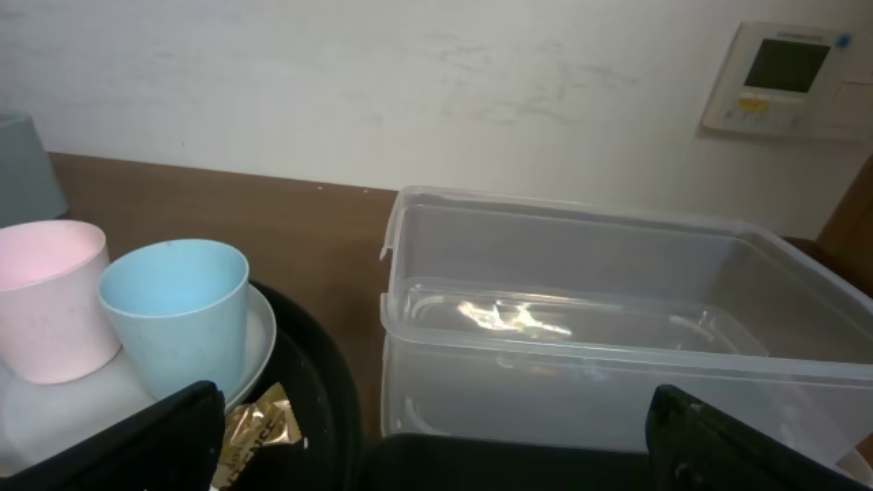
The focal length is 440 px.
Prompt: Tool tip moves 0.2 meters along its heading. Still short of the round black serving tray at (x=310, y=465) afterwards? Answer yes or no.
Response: no

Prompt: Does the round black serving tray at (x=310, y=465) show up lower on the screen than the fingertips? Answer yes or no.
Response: yes

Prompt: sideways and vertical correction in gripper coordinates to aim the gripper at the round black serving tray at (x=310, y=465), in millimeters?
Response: left 71 millimeters and down 151 millimeters

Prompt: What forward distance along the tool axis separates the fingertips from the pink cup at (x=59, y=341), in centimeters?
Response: 13.6 centimeters

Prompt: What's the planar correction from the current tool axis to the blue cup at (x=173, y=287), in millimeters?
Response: left 169 millimeters and down 73 millimeters

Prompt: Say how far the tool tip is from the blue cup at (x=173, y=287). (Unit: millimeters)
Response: 254 millimeters

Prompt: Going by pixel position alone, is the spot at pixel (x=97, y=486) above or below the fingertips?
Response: below

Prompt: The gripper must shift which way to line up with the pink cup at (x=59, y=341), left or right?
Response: left

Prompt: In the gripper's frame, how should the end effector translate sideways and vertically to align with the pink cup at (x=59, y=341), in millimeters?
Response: left 219 millimeters and down 87 millimeters

